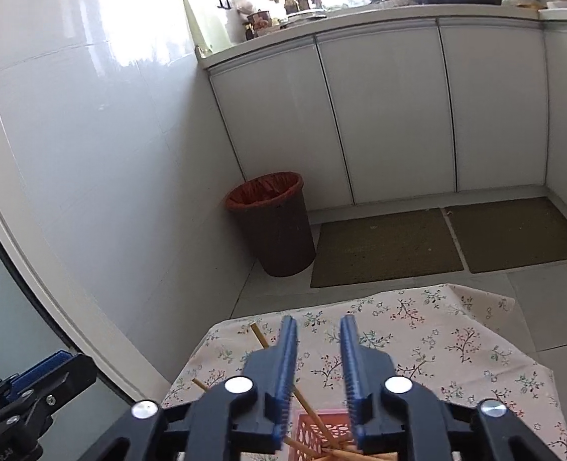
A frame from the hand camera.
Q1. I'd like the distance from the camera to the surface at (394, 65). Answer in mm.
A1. 847 mm

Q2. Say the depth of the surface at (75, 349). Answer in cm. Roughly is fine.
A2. 35 cm

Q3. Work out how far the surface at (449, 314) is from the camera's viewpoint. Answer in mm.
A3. 409 mm

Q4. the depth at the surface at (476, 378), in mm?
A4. 321 mm

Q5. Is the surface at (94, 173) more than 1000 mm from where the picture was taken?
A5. no

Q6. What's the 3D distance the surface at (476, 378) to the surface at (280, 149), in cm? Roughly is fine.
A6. 97 cm

